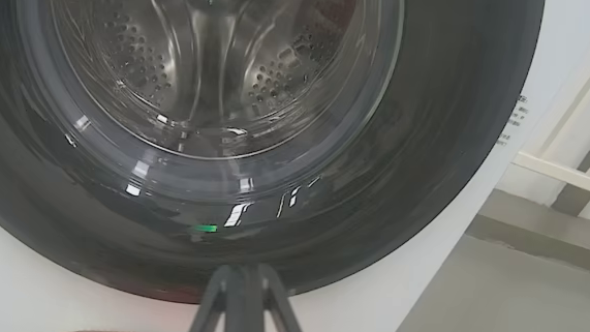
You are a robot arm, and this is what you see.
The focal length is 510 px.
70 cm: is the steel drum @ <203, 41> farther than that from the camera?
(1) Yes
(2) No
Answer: (2) No
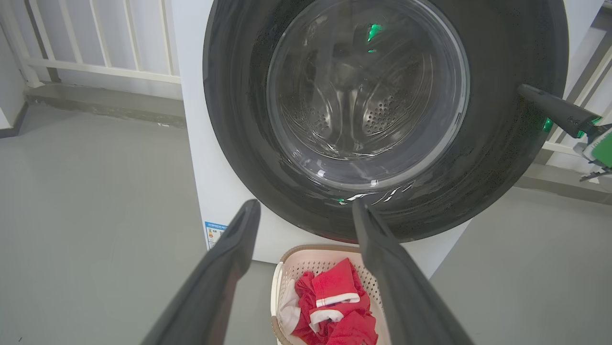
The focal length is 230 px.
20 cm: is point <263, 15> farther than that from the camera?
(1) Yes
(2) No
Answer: (1) Yes
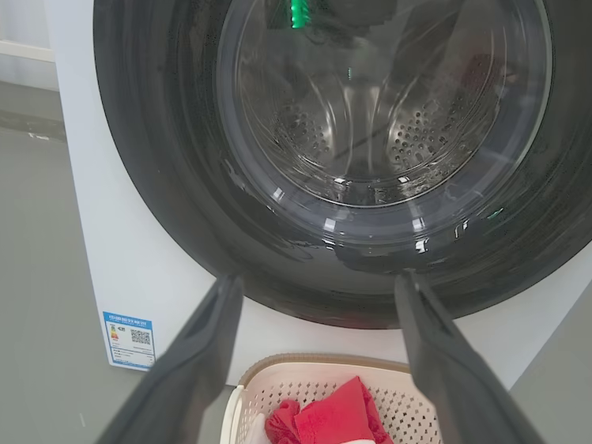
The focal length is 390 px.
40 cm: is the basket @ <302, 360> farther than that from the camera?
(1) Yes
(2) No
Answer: (1) Yes
